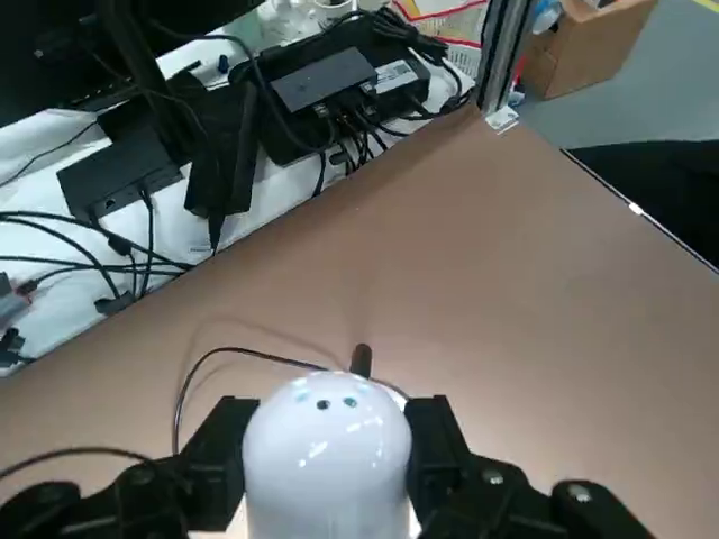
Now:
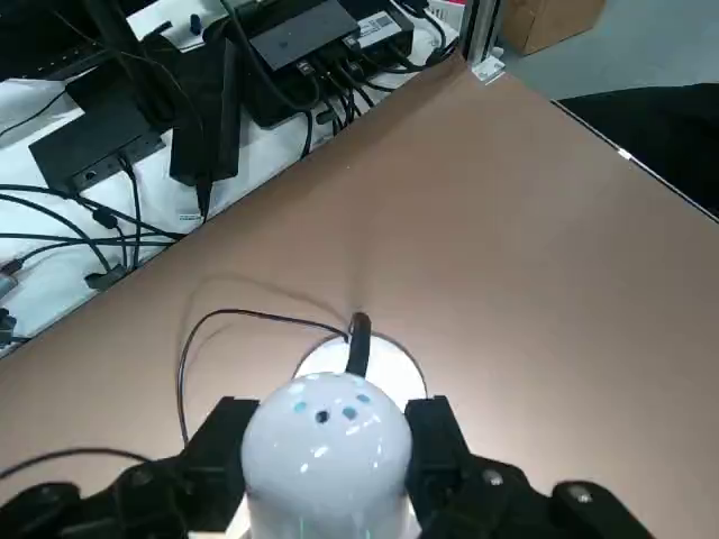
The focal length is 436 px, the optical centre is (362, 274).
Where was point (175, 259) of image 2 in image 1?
[182, 290]
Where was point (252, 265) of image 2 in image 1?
[256, 300]
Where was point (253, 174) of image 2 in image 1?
[264, 210]
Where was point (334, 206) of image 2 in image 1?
[341, 245]
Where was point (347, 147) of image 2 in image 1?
[358, 188]
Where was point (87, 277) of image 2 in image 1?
[96, 302]
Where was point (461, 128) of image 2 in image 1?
[471, 175]
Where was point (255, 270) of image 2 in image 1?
[259, 305]
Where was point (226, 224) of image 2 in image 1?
[234, 257]
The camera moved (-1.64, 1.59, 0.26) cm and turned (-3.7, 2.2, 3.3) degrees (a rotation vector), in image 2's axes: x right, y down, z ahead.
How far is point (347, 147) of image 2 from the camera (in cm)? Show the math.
Same point in image 1: (358, 188)
Lens distortion: small
Without the rotation = (358, 188) rotated by (3.7, -2.2, -3.3) degrees = (335, 159)
Shift in x = 335 - 347 = -12 px
Pixels from centre = 335 - 362 = -27 px
Depth = (focal length * move right - pixels from centre * move ahead) / shift = (436 * (-1.64) - (-27) * 0.26) / (-12) = (-715.04 - (-7.02)) / (-12) = -708.02 / (-12) = 59.0 cm
